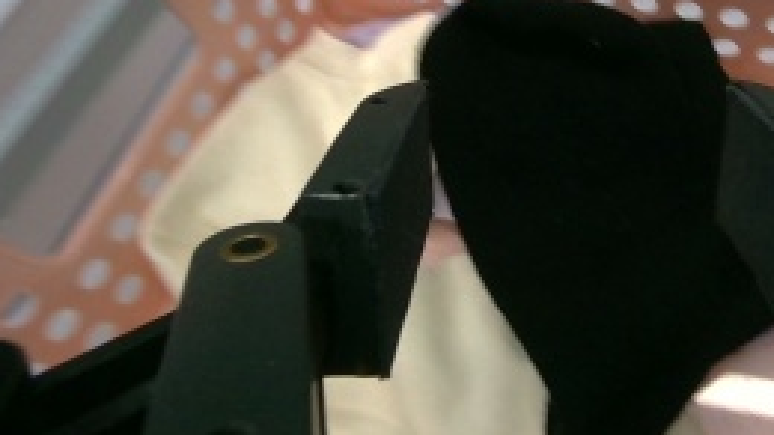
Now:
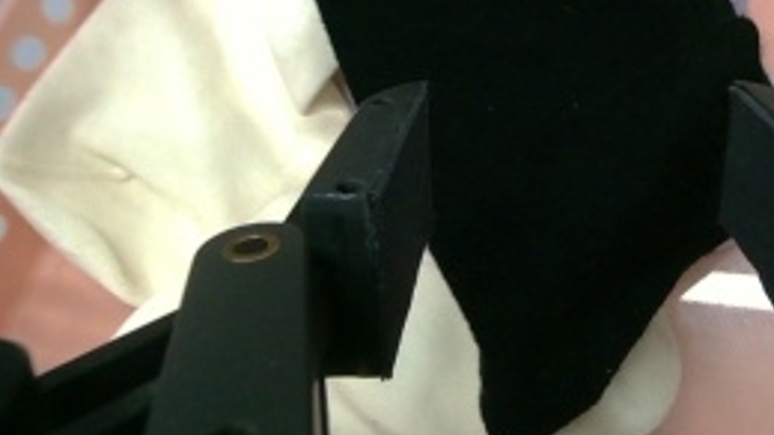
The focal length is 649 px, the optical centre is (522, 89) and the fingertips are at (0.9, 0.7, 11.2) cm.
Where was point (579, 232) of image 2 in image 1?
[630, 334]
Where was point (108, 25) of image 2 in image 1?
[237, 121]
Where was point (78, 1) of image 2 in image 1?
[216, 101]
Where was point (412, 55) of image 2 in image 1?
[497, 171]
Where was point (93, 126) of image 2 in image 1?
[218, 206]
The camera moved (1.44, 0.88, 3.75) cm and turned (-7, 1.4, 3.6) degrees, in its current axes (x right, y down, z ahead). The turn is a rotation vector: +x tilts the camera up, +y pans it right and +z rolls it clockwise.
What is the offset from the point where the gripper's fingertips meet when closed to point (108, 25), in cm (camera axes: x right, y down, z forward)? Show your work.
Match in image 1: (237, 121)
Lens distortion: small
With the camera's turn undone = (237, 121) rotated by (7, -1.4, -3.6) degrees = (218, 60)
Parallax in x = 218 - 108 = 110 px
Pixels from centre = 218 - 522 = -304 px
Depth = (focal length × move right - pixels from centre × move ahead) / parallax = (649 × 1.44 - (-304) × 3.75) / 110 = (934.56 - (-1140)) / 110 = 2074.56 / 110 = 18.9 cm
Right of the camera = (x - centre x) × depth / focal length = (108 - 522) × 18.9 / 649 = -12.1 cm
Down from the camera = (y - centre y) × depth / focal length = (25 - 89) × 18.9 / 649 = -1.9 cm
From the fingertips = (right, down, depth) - fingertips = (-12.1, -1.9, 18.9) - (0.9, 0.7, 11.2) = (-13.0, -2.6, 7.7) cm
Between the fingers? no
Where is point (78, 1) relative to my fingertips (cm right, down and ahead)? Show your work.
Match in image 1: (216, 101)
Lens distortion: small
With the camera's turn undone = (216, 101) rotated by (7, -1.4, -3.6) degrees = (194, 41)
Parallax in x = 194 - 78 = 116 px
Pixels from centre = 194 - 522 = -328 px
Depth = (focal length × move right - pixels from centre × move ahead) / parallax = (649 × 1.44 - (-328) × 3.75) / 116 = (934.56 - (-1230)) / 116 = 2164.56 / 116 = 18.7 cm
Right of the camera = (x - centre x) × depth / focal length = (78 - 522) × 18.7 / 649 = -12.8 cm
Down from the camera = (y - centre y) × depth / focal length = (1 - 89) × 18.7 / 649 = -2.5 cm
From the fingertips = (right, down, depth) - fingertips = (-12.8, -2.5, 18.7) - (0.9, 0.7, 11.2) = (-13.7, -3.2, 7.5) cm
Between the fingers? no
